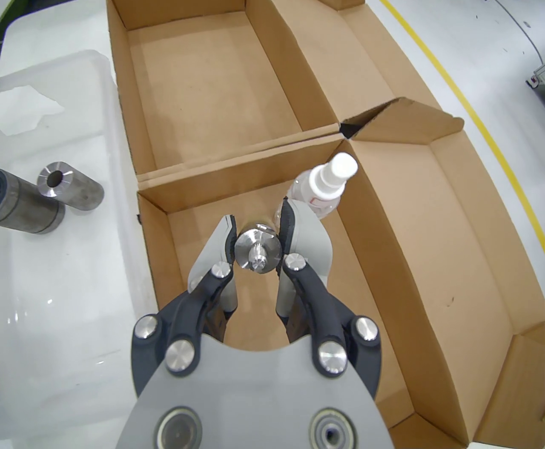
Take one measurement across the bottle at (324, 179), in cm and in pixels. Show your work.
True size ≈ 2.8 cm
Opposite edges: (309, 170), (343, 192)
Apparent size = √((343 - 309)² + (192 - 170)²) = 40 px
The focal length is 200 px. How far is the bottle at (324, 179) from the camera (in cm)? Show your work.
Depth = focal length × true size / apparent size = 200 × 2.8 / 40 = 14.0 cm
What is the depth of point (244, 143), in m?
0.273
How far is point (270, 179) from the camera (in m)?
0.245
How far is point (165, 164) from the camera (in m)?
0.256
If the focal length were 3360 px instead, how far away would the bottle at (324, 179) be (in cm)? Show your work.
Depth = focal length × true size / apparent size = 3360 × 2.8 / 40 = 235.2 cm
